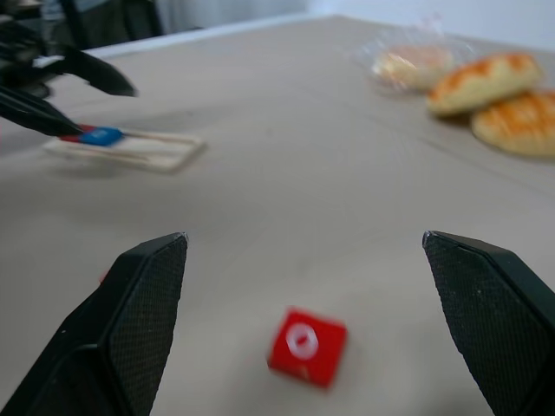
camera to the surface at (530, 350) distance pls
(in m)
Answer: Depth: 0.061 m.
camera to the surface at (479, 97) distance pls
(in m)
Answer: Depth: 0.307 m.
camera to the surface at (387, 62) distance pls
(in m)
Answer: Depth: 0.432 m.
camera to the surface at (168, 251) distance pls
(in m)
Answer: Depth: 0.084 m.
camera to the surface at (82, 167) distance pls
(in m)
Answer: Depth: 0.317 m.
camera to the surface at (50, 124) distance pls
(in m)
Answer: Depth: 0.251 m.
